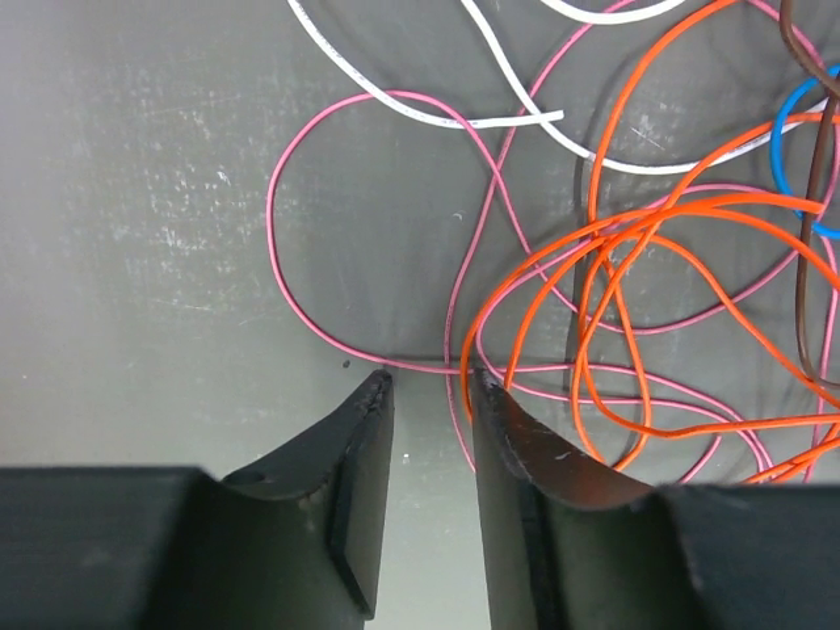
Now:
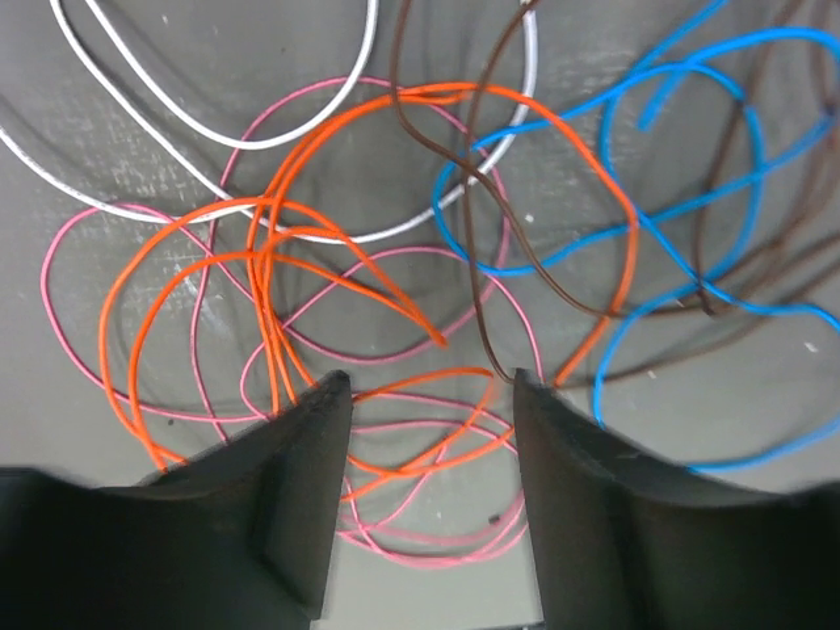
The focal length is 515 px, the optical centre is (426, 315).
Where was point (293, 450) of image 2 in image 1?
on the gripper
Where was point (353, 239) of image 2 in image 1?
[663, 168]
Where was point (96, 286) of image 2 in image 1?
[336, 195]
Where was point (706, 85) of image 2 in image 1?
out of view
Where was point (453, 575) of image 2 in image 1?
hidden
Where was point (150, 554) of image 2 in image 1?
on the gripper
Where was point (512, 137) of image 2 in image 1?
out of view
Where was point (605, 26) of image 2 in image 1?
out of view
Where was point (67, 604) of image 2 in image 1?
on the gripper
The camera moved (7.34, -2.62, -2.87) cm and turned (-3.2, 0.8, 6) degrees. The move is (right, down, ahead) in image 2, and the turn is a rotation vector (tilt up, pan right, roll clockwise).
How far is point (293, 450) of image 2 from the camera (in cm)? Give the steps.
Same point in image 1: it moves with the camera, so can't triangulate
Depth ~ 8.8 cm
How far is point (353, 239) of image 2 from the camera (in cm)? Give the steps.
Same point in image 1: (663, 168)
Lens distortion: small
With the camera's turn undone = (663, 168) rotated by (3.2, -0.8, -6) degrees = (640, 113)
Parallax in x = 640 - 353 = 287 px
Pixels from centre = 640 - 426 = 214 px
Depth = (focal length * move right - pixels from centre * move ahead) / parallax = (515 * 7.34 - 214 * (-2.87)) / 287 = (3780.1 - (-614.18)) / 287 = 4394.28 / 287 = 15.3 cm
